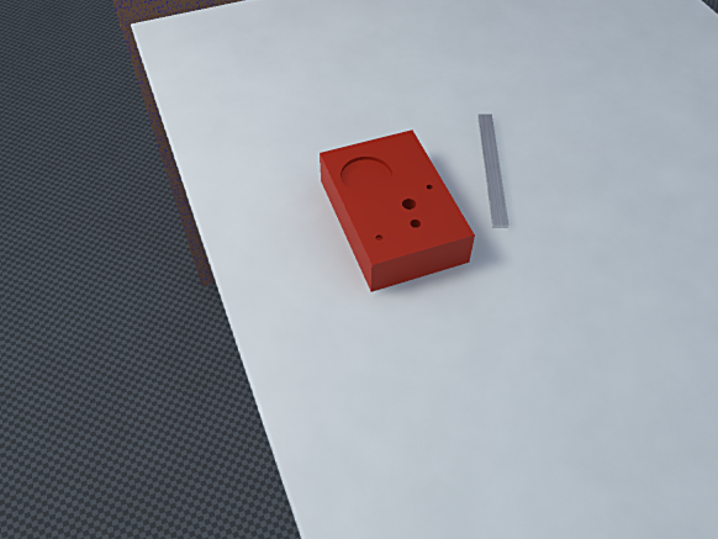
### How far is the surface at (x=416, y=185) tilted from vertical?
90 degrees.

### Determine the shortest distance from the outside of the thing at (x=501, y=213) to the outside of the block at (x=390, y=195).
3 cm.

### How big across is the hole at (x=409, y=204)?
1 cm.

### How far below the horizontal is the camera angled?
54 degrees.

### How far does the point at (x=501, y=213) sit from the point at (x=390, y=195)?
10 cm.

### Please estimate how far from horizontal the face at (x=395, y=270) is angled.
90 degrees.

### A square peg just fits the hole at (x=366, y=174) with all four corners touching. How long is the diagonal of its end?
4 cm.

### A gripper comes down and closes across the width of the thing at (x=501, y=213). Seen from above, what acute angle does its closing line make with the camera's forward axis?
89 degrees.

